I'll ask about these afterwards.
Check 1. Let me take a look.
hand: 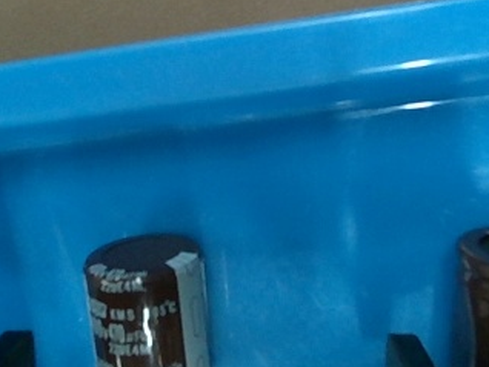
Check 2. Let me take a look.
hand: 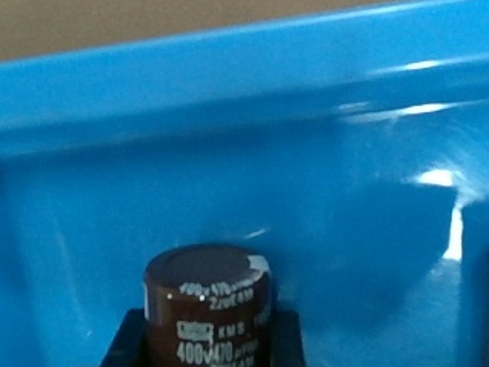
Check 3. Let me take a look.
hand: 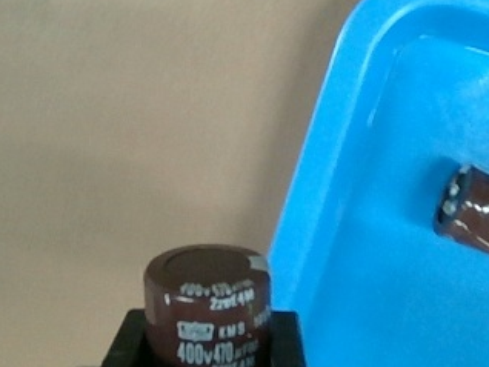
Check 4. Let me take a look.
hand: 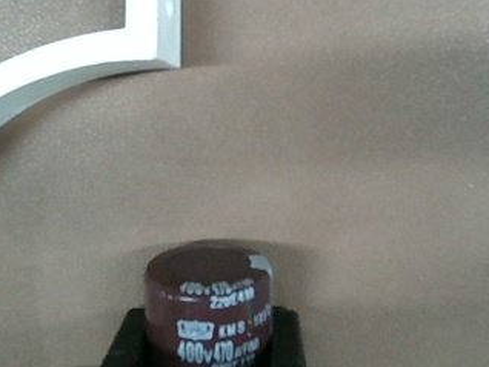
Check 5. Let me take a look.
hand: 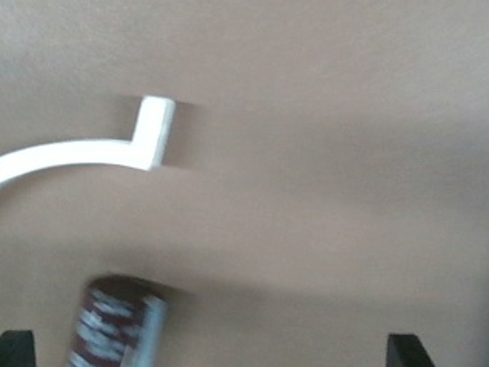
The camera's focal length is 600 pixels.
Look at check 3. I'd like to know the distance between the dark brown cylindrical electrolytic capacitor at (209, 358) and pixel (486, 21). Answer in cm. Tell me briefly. About 14.8 cm.
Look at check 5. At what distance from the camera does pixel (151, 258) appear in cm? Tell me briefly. Maybe 23.7 cm.
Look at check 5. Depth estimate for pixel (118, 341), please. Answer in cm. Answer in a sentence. It's 21.2 cm away.
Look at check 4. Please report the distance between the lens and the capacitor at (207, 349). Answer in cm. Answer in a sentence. I'd estimate 13.5 cm.
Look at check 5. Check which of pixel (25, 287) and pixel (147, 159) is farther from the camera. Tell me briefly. Pixel (25, 287).
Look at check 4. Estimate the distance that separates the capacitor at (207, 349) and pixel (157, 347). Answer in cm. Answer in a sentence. That's roughly 1.3 cm.
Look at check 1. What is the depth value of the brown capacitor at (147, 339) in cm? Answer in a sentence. Its depth is about 14.6 cm.
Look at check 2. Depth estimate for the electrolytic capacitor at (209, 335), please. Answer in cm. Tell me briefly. Maybe 13.3 cm.
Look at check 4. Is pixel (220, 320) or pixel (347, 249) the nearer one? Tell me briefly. Pixel (220, 320), by the look of it.
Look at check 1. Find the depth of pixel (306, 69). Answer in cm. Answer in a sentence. Pixel (306, 69) sits about 11.9 cm away.
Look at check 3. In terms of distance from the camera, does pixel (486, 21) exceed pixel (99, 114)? No.
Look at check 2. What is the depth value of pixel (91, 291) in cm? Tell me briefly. About 16.5 cm.
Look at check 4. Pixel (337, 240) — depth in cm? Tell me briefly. 15.8 cm from the camera.
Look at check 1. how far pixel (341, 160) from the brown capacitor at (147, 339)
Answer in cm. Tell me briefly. Roughly 6.5 cm.
